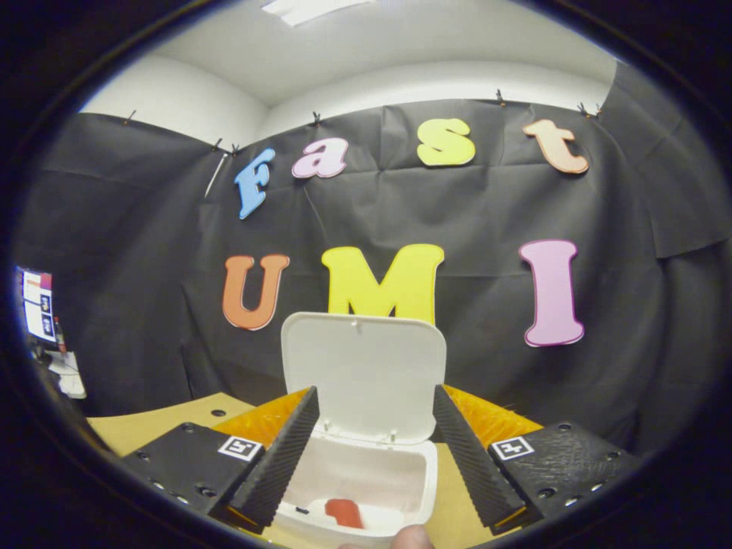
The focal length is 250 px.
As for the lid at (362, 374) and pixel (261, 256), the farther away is pixel (261, 256).
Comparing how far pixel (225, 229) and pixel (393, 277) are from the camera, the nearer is pixel (393, 277).
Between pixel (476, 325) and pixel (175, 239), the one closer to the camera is pixel (476, 325).
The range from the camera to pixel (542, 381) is 0.442 meters.
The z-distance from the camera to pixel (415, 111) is 0.747 meters.
